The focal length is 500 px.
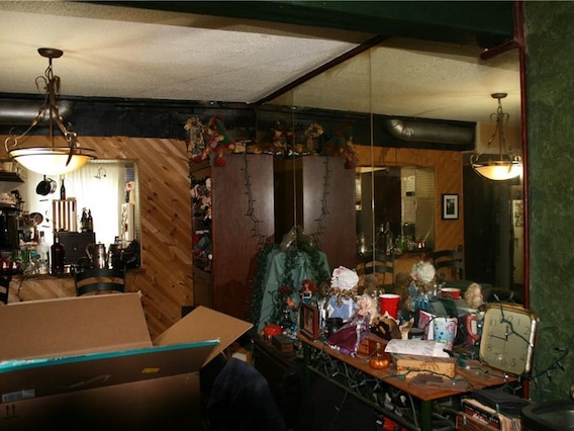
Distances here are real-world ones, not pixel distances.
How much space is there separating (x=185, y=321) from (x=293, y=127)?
308cm

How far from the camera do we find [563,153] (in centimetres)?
215

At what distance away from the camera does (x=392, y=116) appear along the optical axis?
131 inches

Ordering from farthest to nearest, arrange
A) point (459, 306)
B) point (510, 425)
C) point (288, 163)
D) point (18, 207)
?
1. point (18, 207)
2. point (288, 163)
3. point (459, 306)
4. point (510, 425)

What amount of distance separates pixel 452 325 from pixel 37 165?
284cm

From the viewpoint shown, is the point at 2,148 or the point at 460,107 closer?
the point at 460,107

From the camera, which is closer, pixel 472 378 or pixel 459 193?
pixel 472 378

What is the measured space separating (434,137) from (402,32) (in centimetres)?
100

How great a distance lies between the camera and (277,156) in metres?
5.05

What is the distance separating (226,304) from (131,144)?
207cm

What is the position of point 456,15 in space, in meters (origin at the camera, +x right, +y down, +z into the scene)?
(0.73, -0.86, 2.14)

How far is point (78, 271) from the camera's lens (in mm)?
5357

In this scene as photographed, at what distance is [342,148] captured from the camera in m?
4.05

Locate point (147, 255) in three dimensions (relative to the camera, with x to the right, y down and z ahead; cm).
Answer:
(-154, 44, 556)

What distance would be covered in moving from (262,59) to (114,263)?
2958 millimetres

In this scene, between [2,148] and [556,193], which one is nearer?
[556,193]

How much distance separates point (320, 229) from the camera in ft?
14.6

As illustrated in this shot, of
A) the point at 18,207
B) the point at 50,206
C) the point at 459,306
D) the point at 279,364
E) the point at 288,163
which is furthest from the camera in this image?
the point at 50,206

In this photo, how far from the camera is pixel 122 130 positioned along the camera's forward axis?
5451 millimetres

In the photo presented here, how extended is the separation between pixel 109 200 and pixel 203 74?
415 centimetres

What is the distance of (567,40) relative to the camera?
83.4 inches

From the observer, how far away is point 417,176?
10.5 feet

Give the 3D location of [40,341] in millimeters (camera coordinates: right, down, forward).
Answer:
(-749, 383, 1551)
